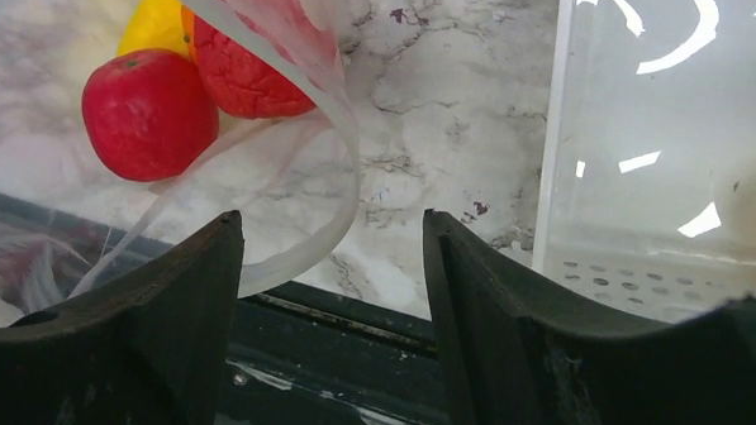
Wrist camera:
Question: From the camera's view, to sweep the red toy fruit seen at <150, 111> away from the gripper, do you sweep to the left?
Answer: Yes.

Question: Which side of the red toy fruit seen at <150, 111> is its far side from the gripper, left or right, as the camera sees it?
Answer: Left.

